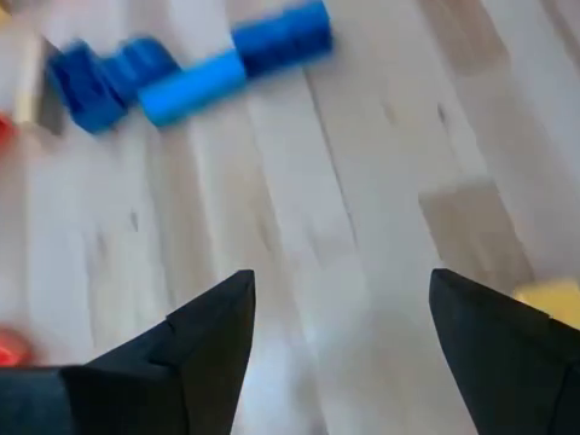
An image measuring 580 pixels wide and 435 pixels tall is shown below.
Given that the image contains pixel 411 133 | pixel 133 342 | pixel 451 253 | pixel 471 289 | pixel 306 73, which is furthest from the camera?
pixel 306 73

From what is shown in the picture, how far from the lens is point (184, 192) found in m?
0.268

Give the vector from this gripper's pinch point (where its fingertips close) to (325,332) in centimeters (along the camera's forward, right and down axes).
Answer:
(11.5, 0.6, 4.6)

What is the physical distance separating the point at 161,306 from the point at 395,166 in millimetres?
172

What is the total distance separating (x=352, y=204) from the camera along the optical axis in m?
0.243

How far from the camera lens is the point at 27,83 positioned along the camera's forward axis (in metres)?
0.291

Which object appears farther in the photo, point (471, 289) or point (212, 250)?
point (212, 250)

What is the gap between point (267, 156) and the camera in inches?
10.42

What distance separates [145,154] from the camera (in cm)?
28.3

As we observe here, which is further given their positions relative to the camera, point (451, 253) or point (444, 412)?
point (451, 253)

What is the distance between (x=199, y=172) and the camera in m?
0.271

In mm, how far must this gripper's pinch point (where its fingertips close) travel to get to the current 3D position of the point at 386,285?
125

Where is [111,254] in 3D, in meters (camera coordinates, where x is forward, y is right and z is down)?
(0.264, -0.119, 0.025)

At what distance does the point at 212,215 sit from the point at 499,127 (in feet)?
0.630

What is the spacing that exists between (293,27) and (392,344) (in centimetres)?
20.7

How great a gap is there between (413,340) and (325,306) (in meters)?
0.053

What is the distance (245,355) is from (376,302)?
0.142 meters

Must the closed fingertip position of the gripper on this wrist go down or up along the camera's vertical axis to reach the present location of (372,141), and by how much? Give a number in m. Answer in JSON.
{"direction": "up", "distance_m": 0.069}

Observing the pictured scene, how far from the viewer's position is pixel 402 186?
240 mm

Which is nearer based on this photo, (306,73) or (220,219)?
(220,219)

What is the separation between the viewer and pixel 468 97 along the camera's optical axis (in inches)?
9.84

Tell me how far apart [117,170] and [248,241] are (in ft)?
0.371

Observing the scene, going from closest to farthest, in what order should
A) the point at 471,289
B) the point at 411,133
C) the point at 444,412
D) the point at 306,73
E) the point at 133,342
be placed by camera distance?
the point at 133,342, the point at 471,289, the point at 444,412, the point at 411,133, the point at 306,73

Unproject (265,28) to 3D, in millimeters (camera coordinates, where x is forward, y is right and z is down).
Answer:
(258, -16, -124)

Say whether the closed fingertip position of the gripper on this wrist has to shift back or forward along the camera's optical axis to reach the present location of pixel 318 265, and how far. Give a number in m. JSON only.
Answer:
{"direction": "forward", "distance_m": 0.127}

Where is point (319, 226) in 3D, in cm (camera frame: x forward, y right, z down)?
(24.3, 1.8, 0.6)

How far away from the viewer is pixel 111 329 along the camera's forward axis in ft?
0.815
